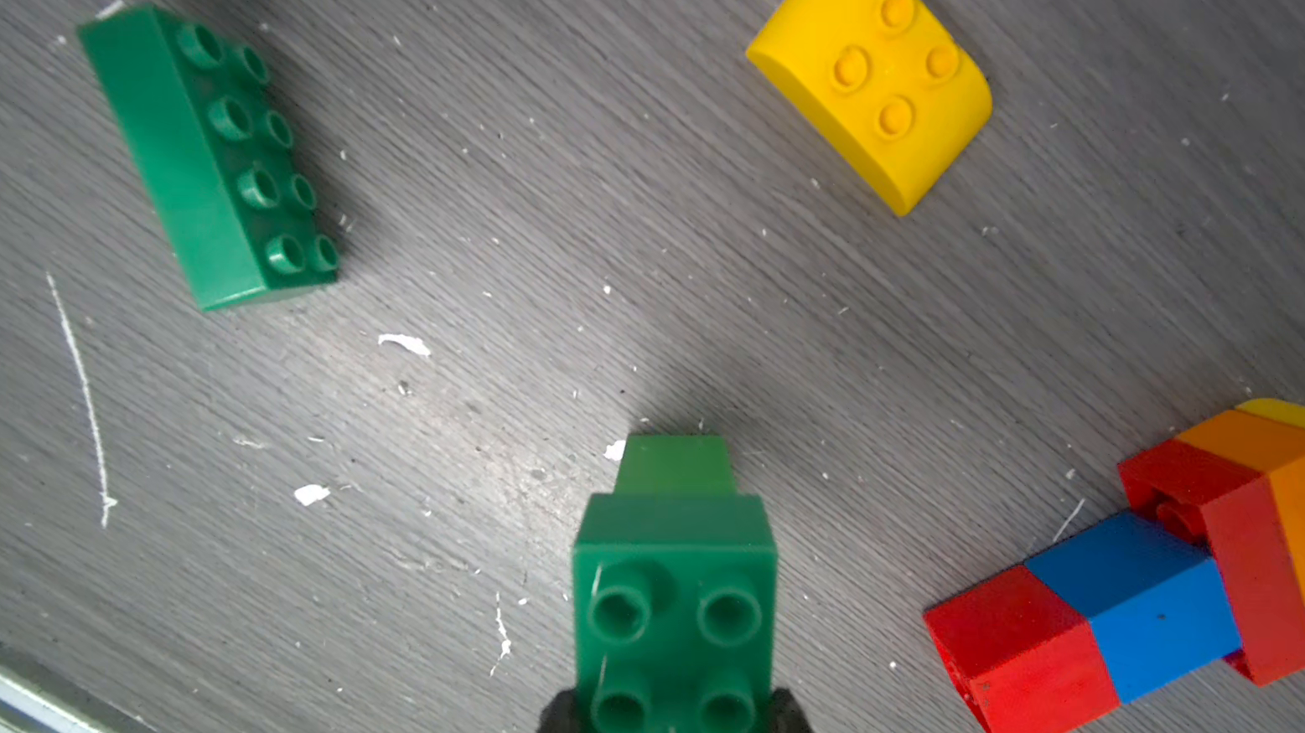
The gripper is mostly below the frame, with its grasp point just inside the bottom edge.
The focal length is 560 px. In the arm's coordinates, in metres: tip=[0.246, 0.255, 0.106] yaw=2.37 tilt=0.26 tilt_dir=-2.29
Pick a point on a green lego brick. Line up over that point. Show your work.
Green lego brick: at (180, 79)
Going straight down, the gripper lands at: (685, 717)
Gap right in the image ≈ -0.118 m
Gap up in the image ≈ 0.108 m
Image right, in the arm's axes = (cos(yaw), sin(yaw)) = (cos(2.37), sin(2.37)) = (-0.717, 0.697)
Image up, in the arm's axes = (-sin(yaw), cos(yaw)) = (-0.697, -0.717)
Move = gap right × image right + gap up × image up = -0.118 × (-0.717, 0.697) + 0.108 × (-0.697, -0.717) = (0.009, -0.160) m
Target = tip + move = (0.246, 0.255) + (0.009, -0.160) = (0.255, 0.095) m
Distance to move = √(0.009² + (-0.160)²) = 0.160 m
Lined up to begin with (within 0.02 m)? 0.160 ≥ 0.02, so no
